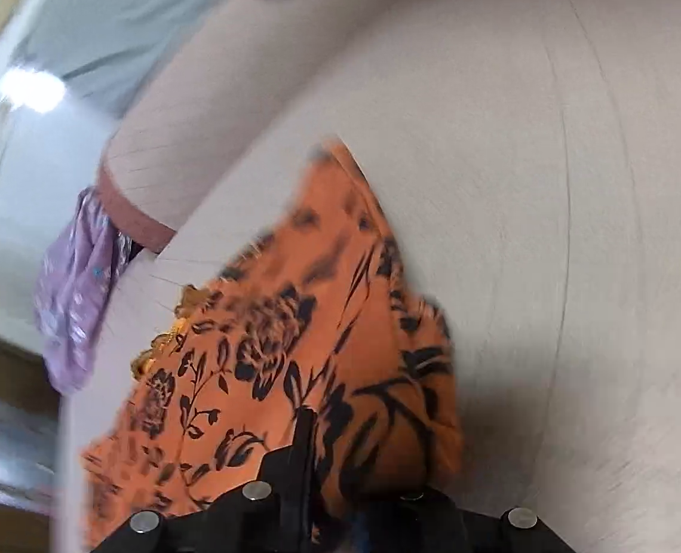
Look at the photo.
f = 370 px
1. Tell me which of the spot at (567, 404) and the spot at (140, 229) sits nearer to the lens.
the spot at (567, 404)
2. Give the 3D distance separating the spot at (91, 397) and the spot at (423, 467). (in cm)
~66.1 cm
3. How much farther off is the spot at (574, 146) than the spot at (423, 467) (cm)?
~8.5 cm
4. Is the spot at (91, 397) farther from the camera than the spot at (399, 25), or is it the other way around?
the spot at (91, 397)
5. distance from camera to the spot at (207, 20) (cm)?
~47.2 cm
